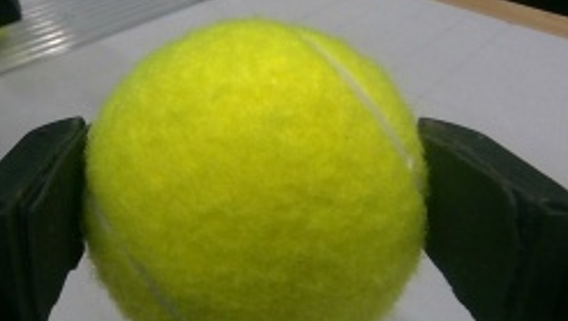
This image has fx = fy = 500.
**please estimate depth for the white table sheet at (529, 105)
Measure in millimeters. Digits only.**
320

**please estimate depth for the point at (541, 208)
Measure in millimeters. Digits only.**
69

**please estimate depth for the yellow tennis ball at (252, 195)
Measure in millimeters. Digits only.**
61

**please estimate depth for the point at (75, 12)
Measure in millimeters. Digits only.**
314

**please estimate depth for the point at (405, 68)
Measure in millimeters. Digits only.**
343

